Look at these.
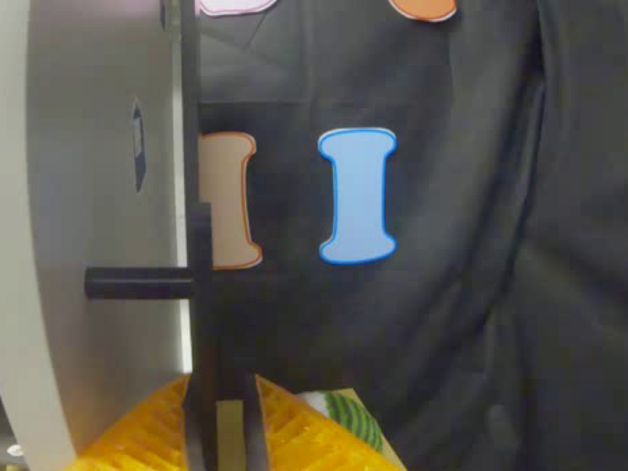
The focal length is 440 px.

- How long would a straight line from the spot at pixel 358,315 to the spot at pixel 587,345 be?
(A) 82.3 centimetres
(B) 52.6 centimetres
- B
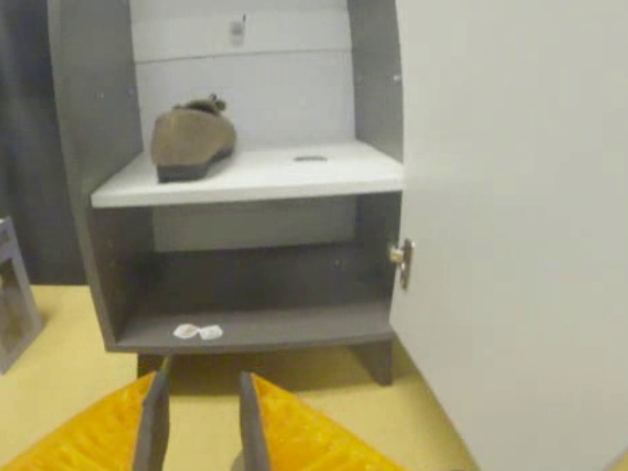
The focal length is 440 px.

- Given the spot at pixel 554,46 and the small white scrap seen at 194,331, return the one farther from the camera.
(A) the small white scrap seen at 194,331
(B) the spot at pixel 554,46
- A
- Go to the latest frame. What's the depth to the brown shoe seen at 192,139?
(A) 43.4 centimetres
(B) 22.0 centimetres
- A
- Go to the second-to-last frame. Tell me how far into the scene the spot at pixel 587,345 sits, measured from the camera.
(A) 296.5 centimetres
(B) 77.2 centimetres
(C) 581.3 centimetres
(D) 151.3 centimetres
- B
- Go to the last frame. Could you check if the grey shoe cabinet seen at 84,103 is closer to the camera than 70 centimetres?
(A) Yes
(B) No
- A
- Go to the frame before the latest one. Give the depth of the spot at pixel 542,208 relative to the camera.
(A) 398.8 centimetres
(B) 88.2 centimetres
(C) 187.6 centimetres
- B
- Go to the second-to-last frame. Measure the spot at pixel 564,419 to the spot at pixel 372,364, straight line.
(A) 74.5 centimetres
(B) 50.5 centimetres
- B
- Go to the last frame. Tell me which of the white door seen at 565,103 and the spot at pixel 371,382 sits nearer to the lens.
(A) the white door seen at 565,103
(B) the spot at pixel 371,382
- A
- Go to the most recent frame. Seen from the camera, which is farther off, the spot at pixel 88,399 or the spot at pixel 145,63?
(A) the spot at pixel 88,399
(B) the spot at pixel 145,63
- B
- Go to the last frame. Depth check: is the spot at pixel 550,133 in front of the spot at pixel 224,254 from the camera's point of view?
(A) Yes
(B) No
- A
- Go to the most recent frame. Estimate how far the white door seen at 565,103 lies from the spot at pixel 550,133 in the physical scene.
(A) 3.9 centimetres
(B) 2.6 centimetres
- B
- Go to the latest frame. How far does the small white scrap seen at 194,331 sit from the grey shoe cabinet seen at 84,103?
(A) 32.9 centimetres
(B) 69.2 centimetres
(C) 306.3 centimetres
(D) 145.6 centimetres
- A
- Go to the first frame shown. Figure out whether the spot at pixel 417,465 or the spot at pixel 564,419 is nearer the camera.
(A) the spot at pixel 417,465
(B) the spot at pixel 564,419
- B
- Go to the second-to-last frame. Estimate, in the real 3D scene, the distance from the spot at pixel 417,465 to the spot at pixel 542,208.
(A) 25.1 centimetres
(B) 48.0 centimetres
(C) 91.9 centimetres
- C
